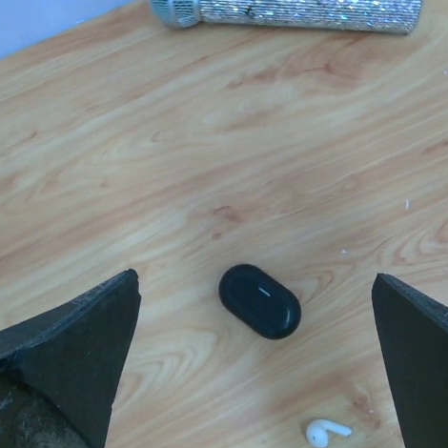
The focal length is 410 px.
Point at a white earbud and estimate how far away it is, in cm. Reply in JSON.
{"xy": [317, 429], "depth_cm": 29.0}
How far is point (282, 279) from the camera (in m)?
0.33
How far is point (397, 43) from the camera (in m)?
0.36
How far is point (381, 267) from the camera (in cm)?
32.1
